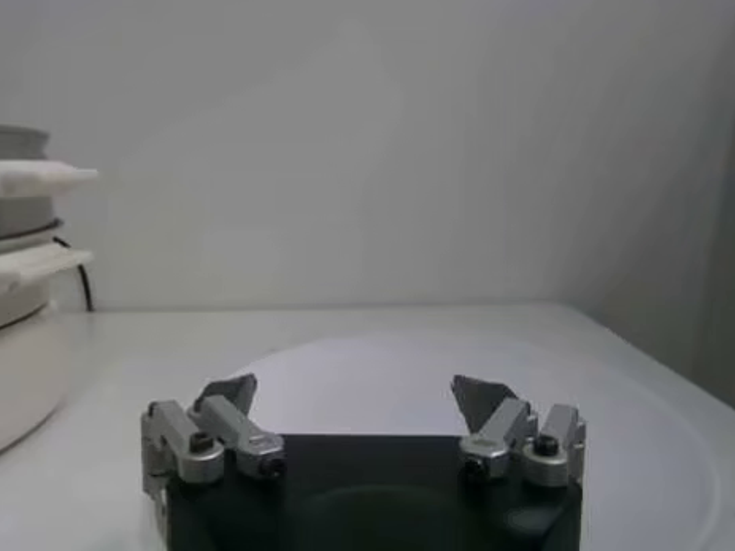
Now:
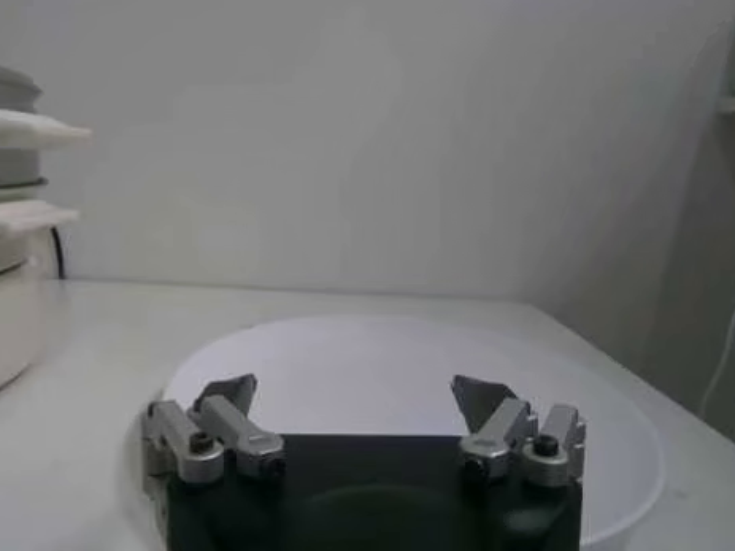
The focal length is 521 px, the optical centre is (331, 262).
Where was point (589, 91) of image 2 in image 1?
[610, 80]
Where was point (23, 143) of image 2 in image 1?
[30, 192]
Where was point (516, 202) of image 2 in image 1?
[542, 202]
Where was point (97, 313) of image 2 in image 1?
[124, 347]
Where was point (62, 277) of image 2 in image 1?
[90, 309]
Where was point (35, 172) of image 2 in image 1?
[49, 216]
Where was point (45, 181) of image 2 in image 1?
[60, 223]
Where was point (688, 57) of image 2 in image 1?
[715, 35]
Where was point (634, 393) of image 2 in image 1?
[682, 399]
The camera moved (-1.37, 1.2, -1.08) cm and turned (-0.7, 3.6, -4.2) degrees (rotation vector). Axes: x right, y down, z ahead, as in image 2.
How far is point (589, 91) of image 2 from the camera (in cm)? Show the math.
In image 1: (610, 80)
Lens distortion: small
Without the rotation = (610, 80) rotated by (0.7, -3.6, 4.2) degrees = (583, 98)
Shift in y = 98 - 91 = 7 px, too small to triangulate
Depth by eye ≈ 66.6 cm
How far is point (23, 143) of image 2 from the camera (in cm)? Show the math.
In image 1: (30, 192)
Lens distortion: small
Without the rotation = (30, 192) rotated by (0.7, -3.6, 4.2) degrees = (-9, 159)
Shift in x = -9 - 23 = -32 px
Pixels from centre = -9 - 331 = -340 px
Depth = (focal length · move right - pixels from centre · move ahead) / shift = (521 · (-1.37) - (-340) · (-1.08)) / (-32) = (-713.77 - 367.2) / (-32) = -1080.97 / (-32) = 33.8 cm
